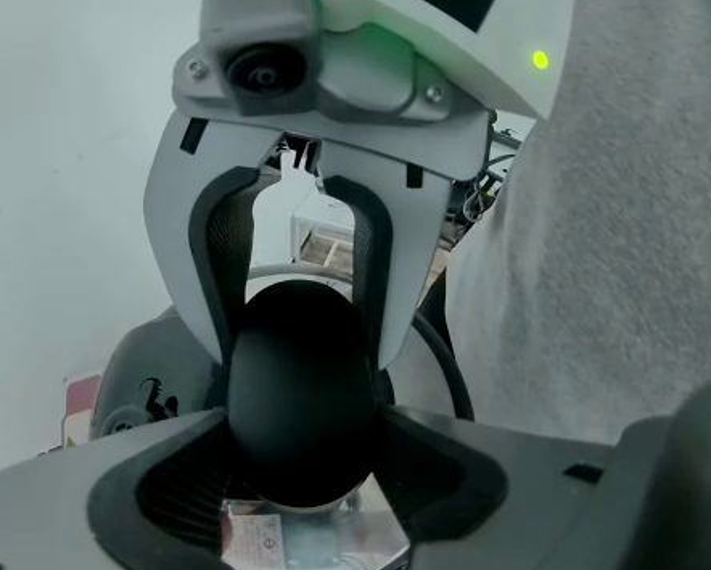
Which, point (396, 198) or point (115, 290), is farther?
point (115, 290)

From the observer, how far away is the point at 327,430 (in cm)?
7.8

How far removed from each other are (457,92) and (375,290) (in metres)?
0.091

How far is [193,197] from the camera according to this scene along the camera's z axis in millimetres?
82

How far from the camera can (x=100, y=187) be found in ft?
0.785

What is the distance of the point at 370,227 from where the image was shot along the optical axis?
111 millimetres

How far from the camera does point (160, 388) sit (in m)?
0.098

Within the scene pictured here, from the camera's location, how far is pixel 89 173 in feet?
0.693

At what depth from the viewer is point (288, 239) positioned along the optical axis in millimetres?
1385

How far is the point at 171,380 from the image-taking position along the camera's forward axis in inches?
4.02

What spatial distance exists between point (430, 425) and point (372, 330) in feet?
0.178

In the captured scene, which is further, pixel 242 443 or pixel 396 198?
pixel 396 198

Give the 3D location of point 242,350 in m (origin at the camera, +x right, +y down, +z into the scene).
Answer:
(-0.046, 0.028, 0.091)

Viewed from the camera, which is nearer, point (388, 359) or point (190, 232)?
point (190, 232)

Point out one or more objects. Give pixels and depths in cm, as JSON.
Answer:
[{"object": "rounded black handle", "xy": [298, 395], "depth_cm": 8.3}]

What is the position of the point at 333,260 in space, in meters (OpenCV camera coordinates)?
(-0.144, -0.170, 1.637)

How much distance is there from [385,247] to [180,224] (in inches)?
3.59

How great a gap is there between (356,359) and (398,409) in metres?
0.026
